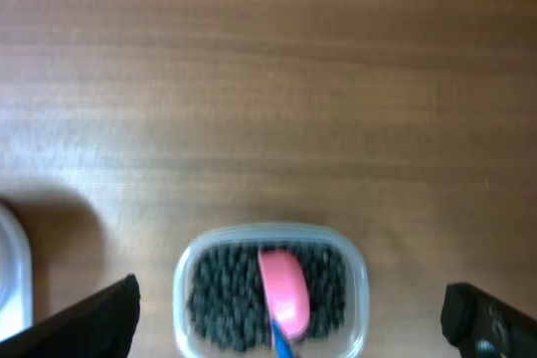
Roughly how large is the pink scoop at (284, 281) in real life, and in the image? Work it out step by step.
Physical span ≈ 7.0 cm
Endpoints: (278, 251), (295, 337)
Span in pixels = √((295 - 278)² + (337 - 251)²) = 88 px
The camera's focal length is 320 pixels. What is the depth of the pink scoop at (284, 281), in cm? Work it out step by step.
Depth = focal length · physical span / span in pixels = 320 · 7.0 / 88 = 25.5 cm
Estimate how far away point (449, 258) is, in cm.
33.6
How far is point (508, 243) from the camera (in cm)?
33.6
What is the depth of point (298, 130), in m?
0.339
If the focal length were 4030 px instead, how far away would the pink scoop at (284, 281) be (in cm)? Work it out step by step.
Depth = focal length · physical span / span in pixels = 4030 · 7.0 / 88 = 320.6 cm
